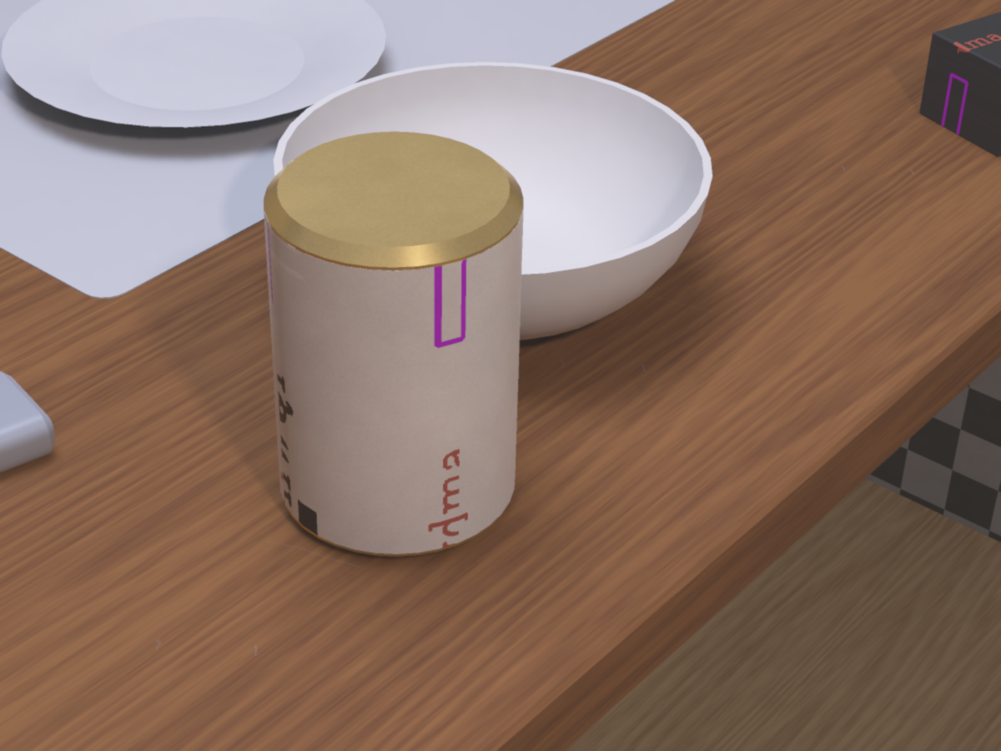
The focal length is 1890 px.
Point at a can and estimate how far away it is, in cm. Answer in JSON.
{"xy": [395, 340], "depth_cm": 52.1}
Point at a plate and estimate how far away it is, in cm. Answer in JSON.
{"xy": [190, 57], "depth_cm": 83.8}
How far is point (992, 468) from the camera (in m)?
1.943
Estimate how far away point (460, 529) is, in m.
0.568
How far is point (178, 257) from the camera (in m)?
0.709
